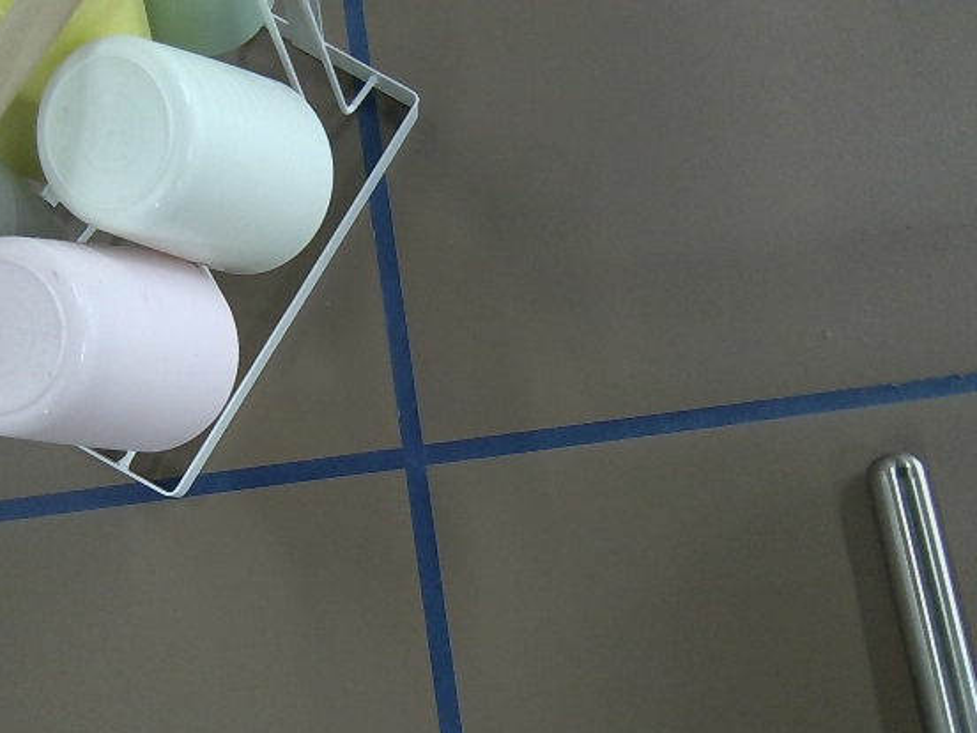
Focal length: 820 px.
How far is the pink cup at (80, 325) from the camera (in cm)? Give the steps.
Real span ≈ 5.9 cm
Opposite edges: (70, 443), (87, 246)
Apparent span = √((87 − 70)² + (443 − 246)²) = 198 px
Distance from the camera = focal length × real span / apparent span = 820 × 5.9 / 198 = 24.4 cm
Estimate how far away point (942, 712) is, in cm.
35.8
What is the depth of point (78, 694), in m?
0.374
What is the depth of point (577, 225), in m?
0.407
